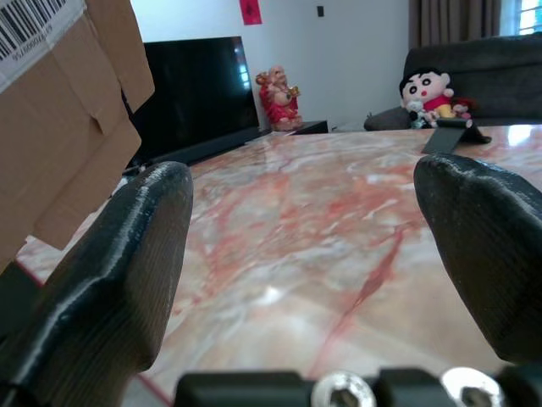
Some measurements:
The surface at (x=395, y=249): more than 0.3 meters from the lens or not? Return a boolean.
True

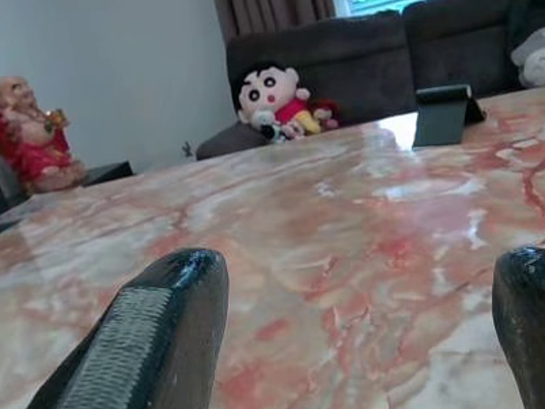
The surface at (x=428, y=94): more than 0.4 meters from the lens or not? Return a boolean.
True

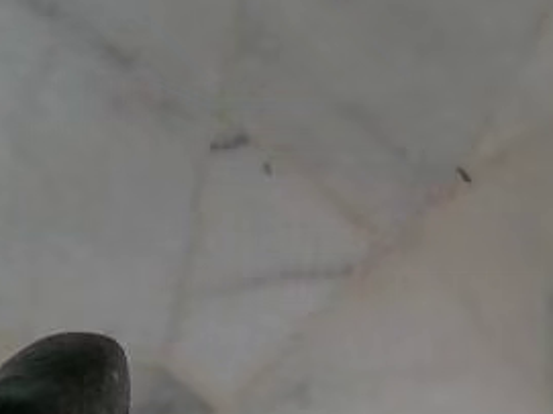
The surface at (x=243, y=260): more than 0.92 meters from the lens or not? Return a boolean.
False

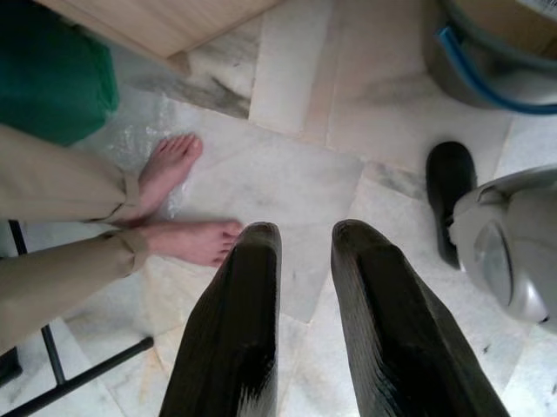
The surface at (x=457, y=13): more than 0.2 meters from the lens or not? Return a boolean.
True

